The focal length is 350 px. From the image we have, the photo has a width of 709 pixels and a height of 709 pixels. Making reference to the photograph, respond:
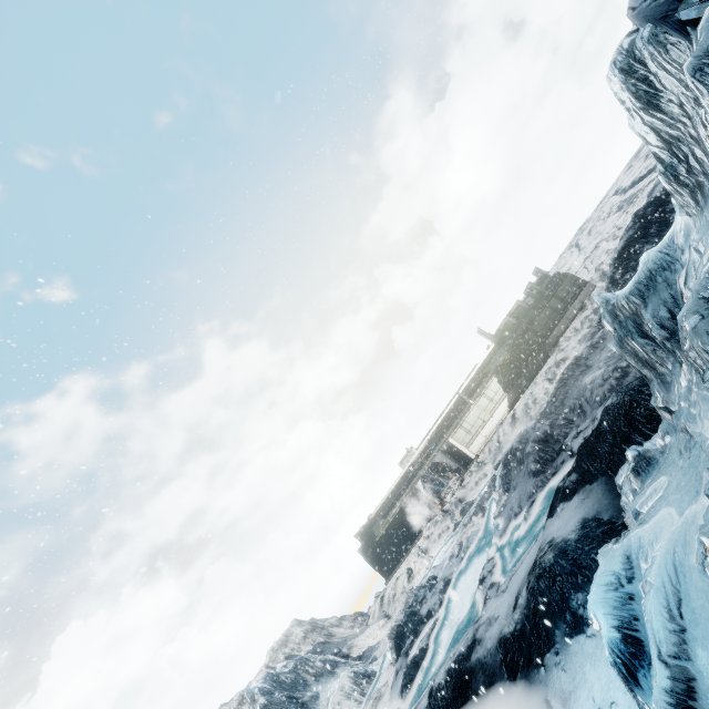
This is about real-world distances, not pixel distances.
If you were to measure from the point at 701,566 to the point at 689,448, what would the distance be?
175cm

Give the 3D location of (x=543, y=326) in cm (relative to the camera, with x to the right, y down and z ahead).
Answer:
(1679, -251, 3152)

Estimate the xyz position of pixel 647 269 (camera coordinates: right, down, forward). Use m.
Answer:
(4.72, -1.36, 5.71)

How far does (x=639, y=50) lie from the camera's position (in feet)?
13.6

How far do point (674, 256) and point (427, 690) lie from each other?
14.1 m

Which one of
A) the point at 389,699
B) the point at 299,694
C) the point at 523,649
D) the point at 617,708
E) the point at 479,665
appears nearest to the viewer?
the point at 617,708

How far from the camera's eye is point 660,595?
4.98 m

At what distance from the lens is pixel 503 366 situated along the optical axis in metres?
32.1

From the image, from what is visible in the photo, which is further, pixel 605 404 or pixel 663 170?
pixel 605 404

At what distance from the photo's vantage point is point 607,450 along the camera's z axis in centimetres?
952

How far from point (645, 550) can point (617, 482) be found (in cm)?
286

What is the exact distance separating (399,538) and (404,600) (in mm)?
14245

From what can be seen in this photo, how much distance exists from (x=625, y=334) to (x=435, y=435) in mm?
30344

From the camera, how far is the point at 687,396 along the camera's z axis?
536 centimetres

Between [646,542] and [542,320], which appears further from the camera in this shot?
[542,320]

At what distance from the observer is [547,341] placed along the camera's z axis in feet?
103

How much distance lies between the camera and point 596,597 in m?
5.92

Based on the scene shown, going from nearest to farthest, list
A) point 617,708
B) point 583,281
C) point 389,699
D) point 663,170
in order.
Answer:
point 663,170
point 617,708
point 389,699
point 583,281

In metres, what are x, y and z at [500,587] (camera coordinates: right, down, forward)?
(4.68, 7.50, 11.40)

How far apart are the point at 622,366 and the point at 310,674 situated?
26472mm

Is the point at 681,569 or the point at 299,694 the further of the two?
the point at 299,694

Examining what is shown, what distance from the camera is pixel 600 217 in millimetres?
47906

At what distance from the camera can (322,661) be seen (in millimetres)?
23703
